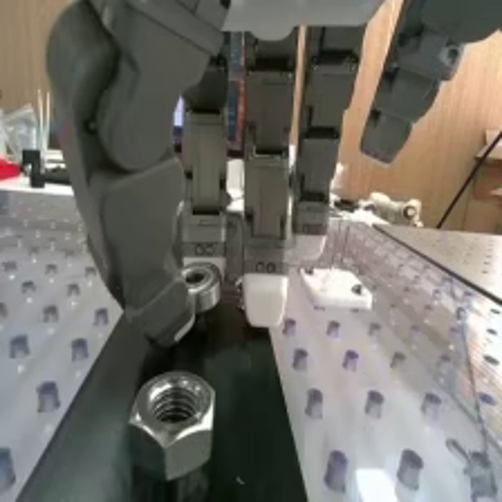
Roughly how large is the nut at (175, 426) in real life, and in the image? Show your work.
Physical size ≈ 1.7 cm
Opposite edges: (131, 426), (211, 426)
Apparent size = 211 − 131 = 80 px
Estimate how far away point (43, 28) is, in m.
2.40
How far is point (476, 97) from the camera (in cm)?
270.1
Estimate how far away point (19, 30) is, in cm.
239.1
